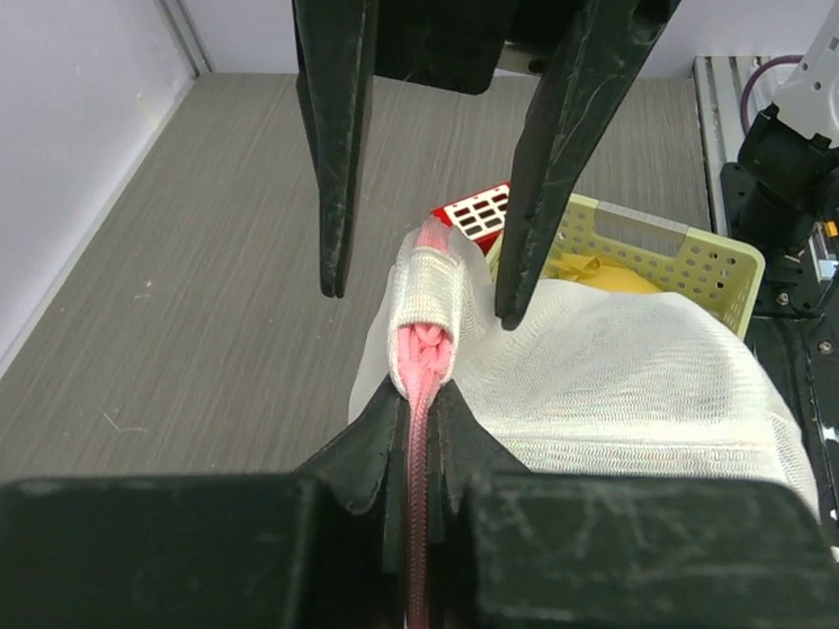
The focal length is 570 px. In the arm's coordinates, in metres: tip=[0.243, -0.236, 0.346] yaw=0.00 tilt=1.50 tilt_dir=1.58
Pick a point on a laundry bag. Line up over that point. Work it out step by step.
Laundry bag: at (616, 381)
Going straight down, the gripper lands at: (416, 385)
Gap right in the picture ≈ 0.056 m
Gap up in the picture ≈ 0.009 m
Picture right, in the arm's axes = (cos(yaw), sin(yaw)) = (cos(0.00), sin(0.00)) = (1.000, 0.000)
Picture up, in the arm's axes = (-sin(yaw), cos(yaw)) = (0.000, 1.000)
Move = gap right × picture right + gap up × picture up = 0.056 × (1.000, 0.000) + 0.009 × (0.000, 1.000) = (0.056, 0.009) m
Goal = tip + move = (0.243, -0.236) + (0.056, 0.009) = (0.299, -0.227) m
Length of the move = √(0.056² + 0.009²) = 0.057 m
Lined up before moving (within 0.02 m)? 0.057 ≥ 0.02, so no
